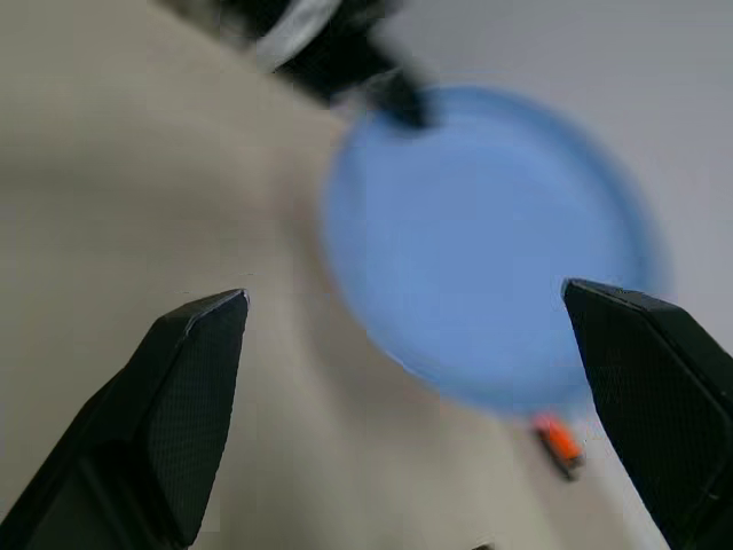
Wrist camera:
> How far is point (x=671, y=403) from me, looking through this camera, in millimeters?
67 millimeters
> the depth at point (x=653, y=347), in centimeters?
7.0 centimeters
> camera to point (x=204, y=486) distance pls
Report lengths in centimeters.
7.5 centimeters
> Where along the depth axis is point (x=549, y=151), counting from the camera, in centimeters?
28.5 centimeters
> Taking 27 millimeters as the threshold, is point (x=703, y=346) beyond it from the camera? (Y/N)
Y
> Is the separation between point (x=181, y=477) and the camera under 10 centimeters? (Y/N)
Y
